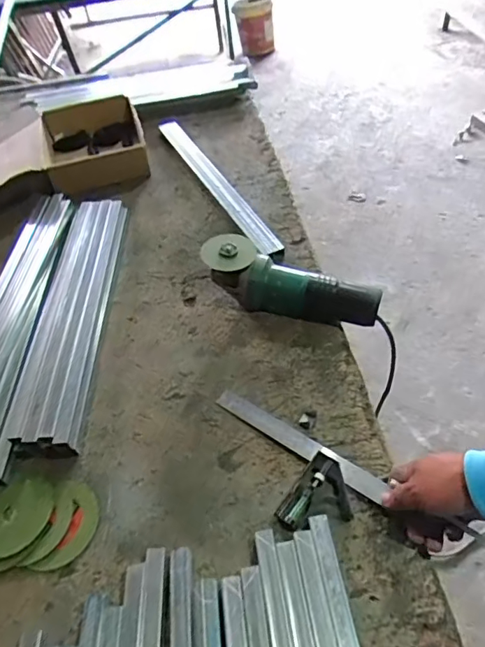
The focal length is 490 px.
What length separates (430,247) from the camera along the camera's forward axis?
1.84 meters

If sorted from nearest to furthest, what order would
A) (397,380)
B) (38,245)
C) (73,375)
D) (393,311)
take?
(73,375) < (38,245) < (397,380) < (393,311)

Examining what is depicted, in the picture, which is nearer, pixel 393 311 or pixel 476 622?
pixel 476 622

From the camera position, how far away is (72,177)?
101.3 centimetres

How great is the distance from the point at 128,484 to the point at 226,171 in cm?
67.8

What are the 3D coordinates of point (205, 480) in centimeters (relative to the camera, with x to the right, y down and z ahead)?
(-4.5, 19.2, 60.4)

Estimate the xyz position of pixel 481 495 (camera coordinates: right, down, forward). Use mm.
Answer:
(222, 160, 458)

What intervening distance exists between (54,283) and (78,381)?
214 mm

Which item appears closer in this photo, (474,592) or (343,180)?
(474,592)

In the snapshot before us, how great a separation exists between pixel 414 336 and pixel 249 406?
3.562 ft

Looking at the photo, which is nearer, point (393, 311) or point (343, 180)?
point (393, 311)

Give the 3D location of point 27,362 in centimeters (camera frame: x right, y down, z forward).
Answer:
(-30.5, 5.5, 69.9)

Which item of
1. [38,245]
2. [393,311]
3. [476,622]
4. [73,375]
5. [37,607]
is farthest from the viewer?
[393,311]

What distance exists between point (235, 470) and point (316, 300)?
0.897 ft

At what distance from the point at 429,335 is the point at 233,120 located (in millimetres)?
922

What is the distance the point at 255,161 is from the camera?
3.412ft

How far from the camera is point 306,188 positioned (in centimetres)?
215.1

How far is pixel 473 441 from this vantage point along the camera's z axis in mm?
1367

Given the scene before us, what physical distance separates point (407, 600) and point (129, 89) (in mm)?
1333

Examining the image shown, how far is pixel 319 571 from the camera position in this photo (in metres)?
0.51

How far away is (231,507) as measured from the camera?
1.895 feet

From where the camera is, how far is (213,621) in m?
0.49

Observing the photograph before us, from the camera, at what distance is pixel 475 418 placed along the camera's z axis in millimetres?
1396
